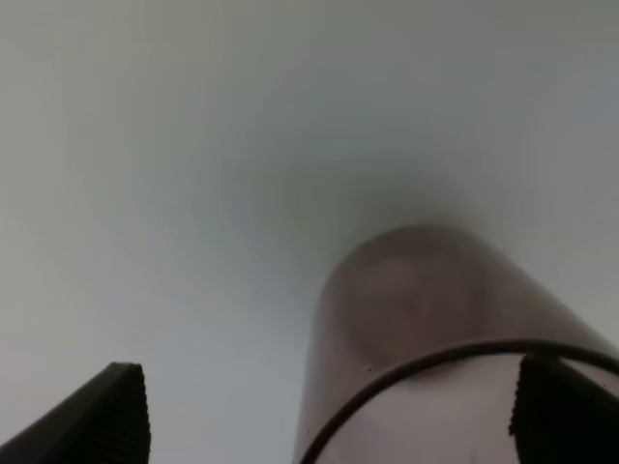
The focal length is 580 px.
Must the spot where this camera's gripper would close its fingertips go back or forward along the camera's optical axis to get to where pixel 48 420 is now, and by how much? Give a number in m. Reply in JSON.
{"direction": "back", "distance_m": 0.028}

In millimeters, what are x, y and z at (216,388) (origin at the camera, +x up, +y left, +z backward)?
(-52, 34, -200)

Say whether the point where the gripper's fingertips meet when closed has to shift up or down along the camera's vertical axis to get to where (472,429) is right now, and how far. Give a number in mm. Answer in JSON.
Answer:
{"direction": "down", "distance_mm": 37}

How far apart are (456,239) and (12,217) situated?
14.0 cm

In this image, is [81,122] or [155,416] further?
[155,416]

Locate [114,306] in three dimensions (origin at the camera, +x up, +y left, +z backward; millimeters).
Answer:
(-23, 66, -193)

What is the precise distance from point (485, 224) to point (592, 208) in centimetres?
3.3

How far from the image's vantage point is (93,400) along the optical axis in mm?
101

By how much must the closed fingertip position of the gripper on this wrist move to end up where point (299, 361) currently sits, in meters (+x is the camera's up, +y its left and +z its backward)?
(-0.012, 0.009, -0.073)

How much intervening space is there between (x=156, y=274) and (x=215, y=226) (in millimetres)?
25

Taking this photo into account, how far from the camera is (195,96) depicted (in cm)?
17.6

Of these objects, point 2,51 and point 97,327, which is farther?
point 97,327

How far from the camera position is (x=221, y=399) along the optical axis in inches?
7.93

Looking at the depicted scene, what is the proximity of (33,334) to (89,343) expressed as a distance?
0.061ft

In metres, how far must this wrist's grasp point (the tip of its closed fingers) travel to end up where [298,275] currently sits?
0.068

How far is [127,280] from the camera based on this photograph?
0.191 metres

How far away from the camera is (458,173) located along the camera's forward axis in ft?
0.592

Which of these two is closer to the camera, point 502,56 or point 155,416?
point 502,56

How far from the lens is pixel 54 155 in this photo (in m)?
0.181

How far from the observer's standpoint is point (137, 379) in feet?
0.381

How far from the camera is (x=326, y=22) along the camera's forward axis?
0.170 metres

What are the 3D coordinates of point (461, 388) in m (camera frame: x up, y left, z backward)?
(-0.051, -0.050, -0.200)

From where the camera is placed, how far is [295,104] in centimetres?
17.6

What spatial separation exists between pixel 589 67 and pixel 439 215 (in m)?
0.060

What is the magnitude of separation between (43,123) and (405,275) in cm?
12.1
